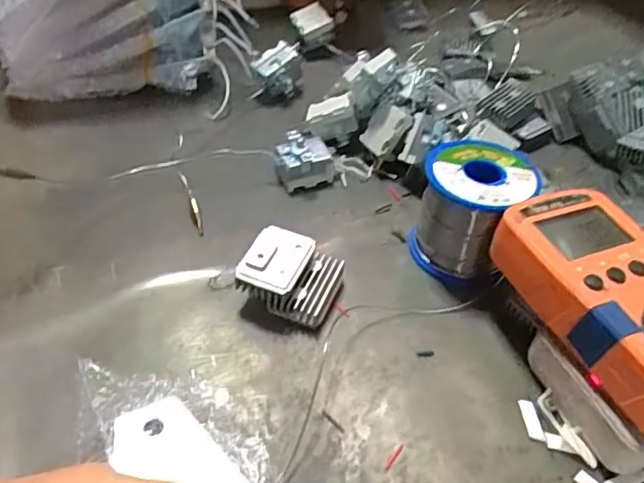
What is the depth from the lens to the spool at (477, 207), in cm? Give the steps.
Opposite edges: (518, 150), (431, 275)
True span parallel to the image plane: about 9.4 cm
Span in pixels = sqrt((518 - 431)^2 + (275 - 150)^2) = 152 px
Focal length: about 570 px
Distance from the camera = focal length * true span / span in pixels = 570 * 9.4 / 152 = 35.2 cm
